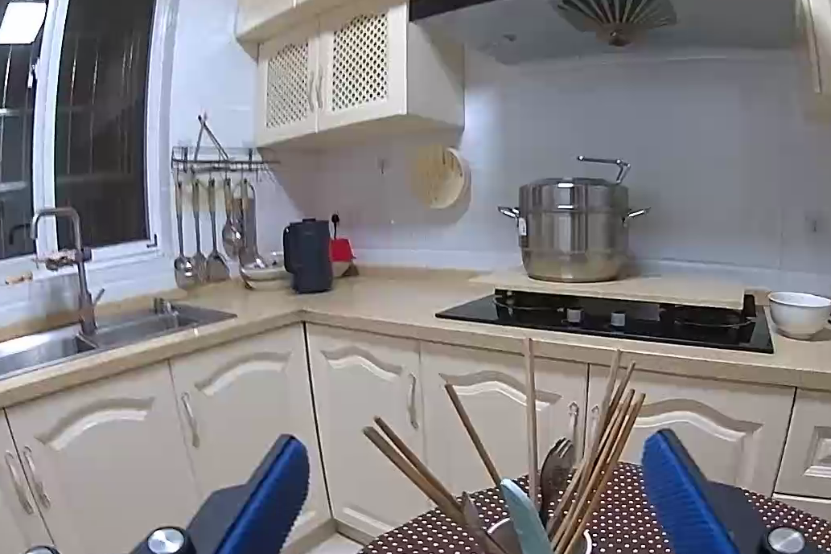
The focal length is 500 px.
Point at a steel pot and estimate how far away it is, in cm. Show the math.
Position in the image: (573, 237)
Opposite edges: (521, 250), (628, 203)
Size in the image = √((628 − 521)² + (250 − 203)²) = 117 px
Physical size ≈ 27.8 cm
Distance from the camera = focal length × physical size ÷ size in the image = 500 × 27.8 ÷ 117 = 118.8 cm
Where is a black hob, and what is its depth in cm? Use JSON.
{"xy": [606, 322], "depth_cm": 100.5}
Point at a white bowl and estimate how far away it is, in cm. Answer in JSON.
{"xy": [799, 313], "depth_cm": 83.4}
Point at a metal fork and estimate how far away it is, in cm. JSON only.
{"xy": [557, 462], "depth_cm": 37.2}
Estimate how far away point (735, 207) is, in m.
1.183
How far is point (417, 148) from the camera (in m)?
1.641
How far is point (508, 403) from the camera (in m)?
1.014
